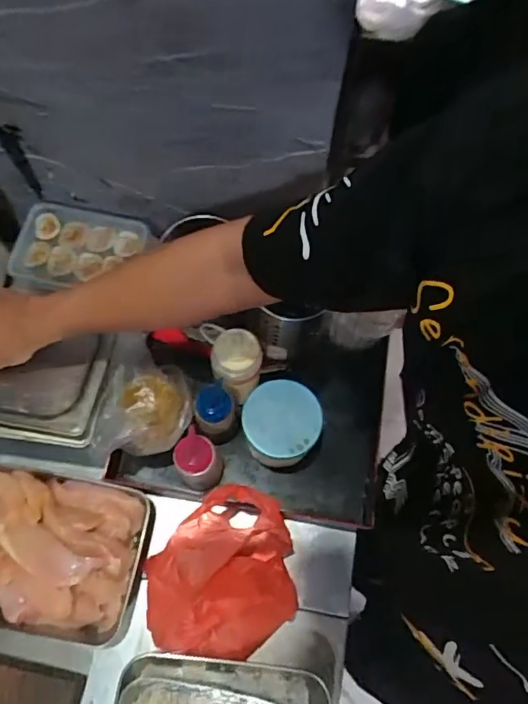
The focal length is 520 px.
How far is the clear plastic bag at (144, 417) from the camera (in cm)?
67.2
